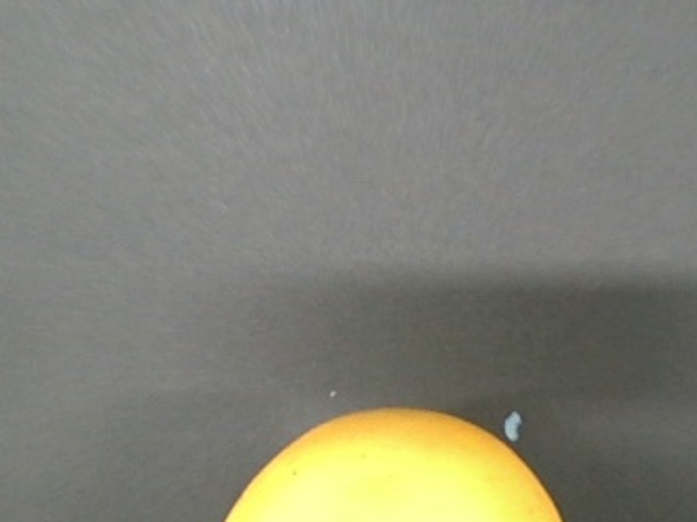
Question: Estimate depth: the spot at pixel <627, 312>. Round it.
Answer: 17 cm

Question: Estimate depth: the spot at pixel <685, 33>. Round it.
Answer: 17 cm

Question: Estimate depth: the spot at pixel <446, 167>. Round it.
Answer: 17 cm

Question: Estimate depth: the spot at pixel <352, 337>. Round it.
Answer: 18 cm

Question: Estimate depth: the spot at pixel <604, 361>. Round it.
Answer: 17 cm

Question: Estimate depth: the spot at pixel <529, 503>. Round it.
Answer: 13 cm

